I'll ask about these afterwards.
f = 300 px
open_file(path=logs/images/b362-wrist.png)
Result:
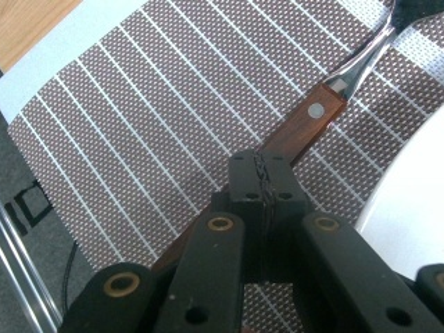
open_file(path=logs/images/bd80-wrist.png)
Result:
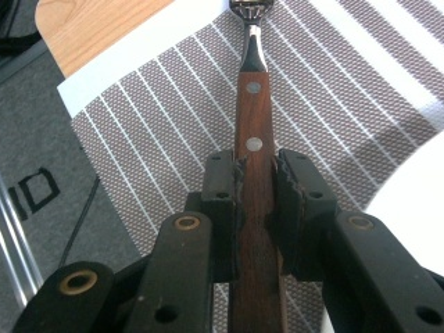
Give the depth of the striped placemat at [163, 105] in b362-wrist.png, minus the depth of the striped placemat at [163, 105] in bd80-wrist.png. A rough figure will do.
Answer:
-4 centimeters.
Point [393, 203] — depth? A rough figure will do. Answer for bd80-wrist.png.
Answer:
11 centimeters.
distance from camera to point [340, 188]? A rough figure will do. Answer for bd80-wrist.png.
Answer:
14 centimeters.
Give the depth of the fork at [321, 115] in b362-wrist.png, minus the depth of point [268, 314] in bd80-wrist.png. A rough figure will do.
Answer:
4 centimeters.
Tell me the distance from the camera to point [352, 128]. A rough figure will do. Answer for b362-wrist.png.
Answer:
11 centimeters.
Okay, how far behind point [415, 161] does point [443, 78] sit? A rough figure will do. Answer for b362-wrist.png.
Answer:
3 centimeters.
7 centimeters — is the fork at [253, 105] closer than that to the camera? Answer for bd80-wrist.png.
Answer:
No.
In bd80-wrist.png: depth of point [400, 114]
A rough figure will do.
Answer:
14 centimeters.
